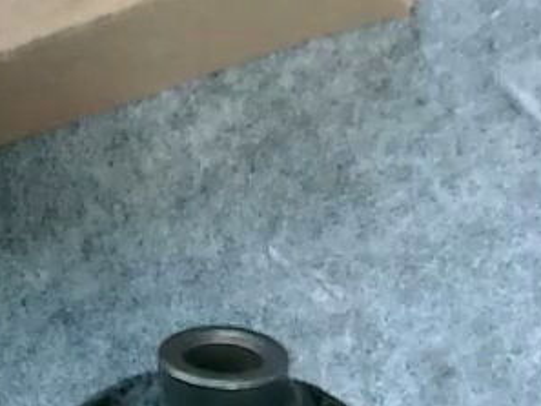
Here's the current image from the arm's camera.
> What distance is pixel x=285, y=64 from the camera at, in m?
roughly 0.169 m
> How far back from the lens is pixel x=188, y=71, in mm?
roughly 167 mm
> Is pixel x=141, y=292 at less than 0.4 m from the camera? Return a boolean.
true
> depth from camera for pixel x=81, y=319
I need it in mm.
roughly 182 mm
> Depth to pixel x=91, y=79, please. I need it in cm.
roughly 15.6 cm
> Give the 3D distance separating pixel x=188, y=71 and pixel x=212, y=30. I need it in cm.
roughly 2.3 cm
